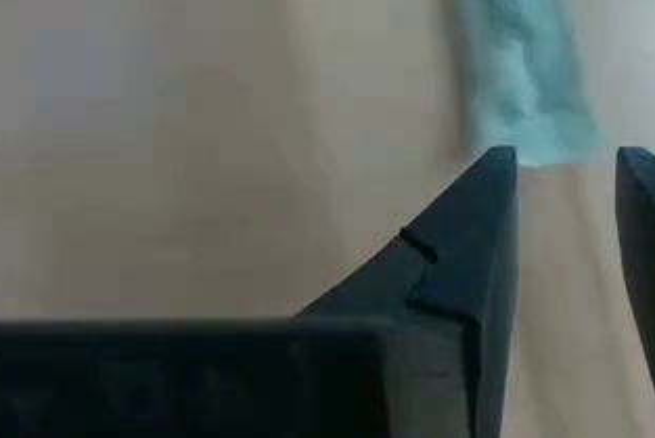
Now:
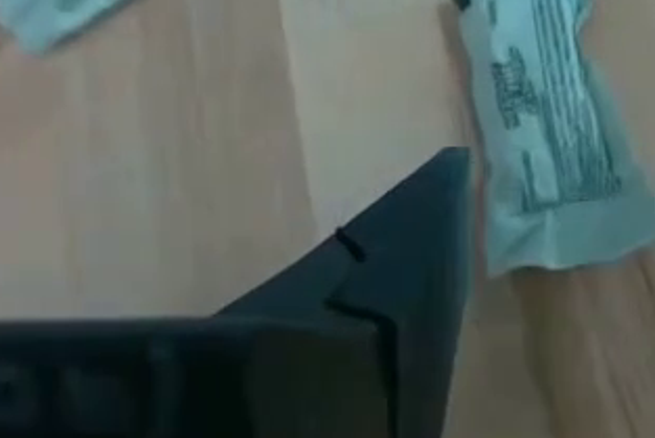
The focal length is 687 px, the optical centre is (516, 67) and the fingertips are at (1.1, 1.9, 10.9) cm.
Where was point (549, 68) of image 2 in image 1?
[531, 1]
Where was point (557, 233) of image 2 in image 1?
[531, 141]
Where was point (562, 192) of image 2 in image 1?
[536, 108]
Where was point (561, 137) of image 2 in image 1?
[535, 61]
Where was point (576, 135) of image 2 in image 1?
[546, 61]
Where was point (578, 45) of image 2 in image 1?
out of view
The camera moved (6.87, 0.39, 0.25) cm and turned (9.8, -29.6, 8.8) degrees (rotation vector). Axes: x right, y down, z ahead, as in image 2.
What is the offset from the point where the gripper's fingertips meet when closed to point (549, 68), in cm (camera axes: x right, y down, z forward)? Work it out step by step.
In image 1: (531, 1)
Lens distortion: small
With the camera's turn undone = (531, 1) rotated by (-9.8, 29.6, -8.8) degrees = (922, 87)
Shift in x = 922 − 549 = 373 px
Pixels from centre = 922 − 516 = 406 px
Depth = (focal length × move right − pixels from centre × move ahead) ÷ shift = (687 × 6.87 − 406 × 0.25) ÷ 373 = (4719.69 − 101.5) ÷ 373 = 4618.19 ÷ 373 = 12.4 cm
Right of the camera = (x − centre x) × depth ÷ focal length = (549 − 516) × 12.4 ÷ 687 = 0.6 cm
Down from the camera = (y − centre y) × depth ÷ focal length = (68 − 67) × 12.4 ÷ 687 = 0.0 cm
Offset = (right, down, depth) − fingertips = (0.6, 0.0, 12.4) − (1.1, 1.9, 10.9) = (-0.5, -1.9, 1.5) cm
Between the fingers? no
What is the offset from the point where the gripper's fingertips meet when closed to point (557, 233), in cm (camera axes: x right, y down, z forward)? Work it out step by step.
In image 1: (531, 141)
Lens distortion: small
With the camera's turn undone = (531, 141) rotated by (-9.8, 29.6, -8.8) degrees = (960, 254)
Shift in x = 960 − 557 = 403 px
Pixels from centre = 960 − 516 = 444 px
Depth = (focal length × move right − pixels from centre × move ahead) ÷ shift = (687 × 6.87 − 444 × 0.25) ÷ 403 = (4719.69 − 111) ÷ 403 = 4608.69 ÷ 403 = 11.4 cm
Right of the camera = (x − centre x) × depth ÷ focal length = (557 − 516) × 11.4 ÷ 687 = 0.7 cm
Down from the camera = (y − centre y) × depth ÷ focal length = (233 − 67) × 11.4 ÷ 687 = 2.8 cm
Offset = (right, down, depth) − fingertips = (0.7, 2.8, 11.4) − (1.1, 1.9, 10.9) = (-0.4, 0.9, 0.5) cm
Between the fingers? maybe
